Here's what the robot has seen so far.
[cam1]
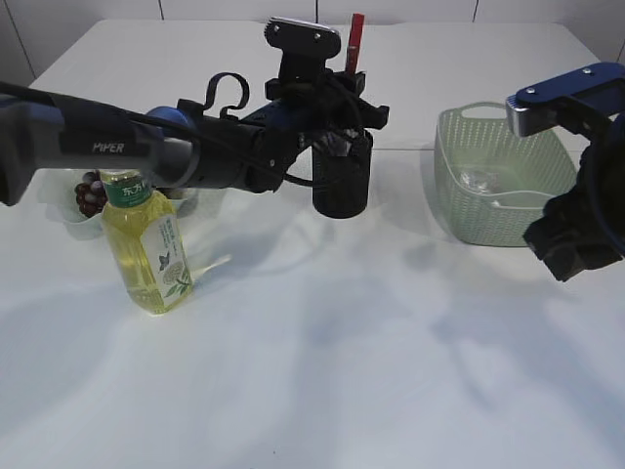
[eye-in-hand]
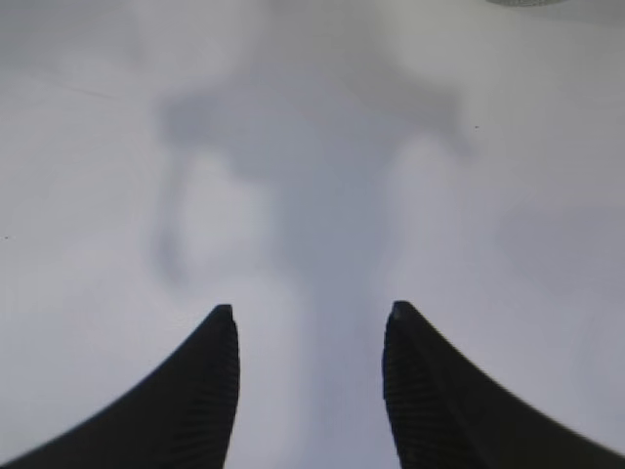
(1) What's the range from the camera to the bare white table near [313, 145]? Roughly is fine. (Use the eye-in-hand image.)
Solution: 0.27 m
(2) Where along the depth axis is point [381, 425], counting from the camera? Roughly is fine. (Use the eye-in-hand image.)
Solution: 0.29 m
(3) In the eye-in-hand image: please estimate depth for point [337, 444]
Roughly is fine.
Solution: 0.29 m
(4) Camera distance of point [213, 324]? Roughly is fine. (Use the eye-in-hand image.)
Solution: 0.11 m
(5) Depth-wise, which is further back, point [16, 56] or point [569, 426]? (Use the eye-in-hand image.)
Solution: point [569, 426]
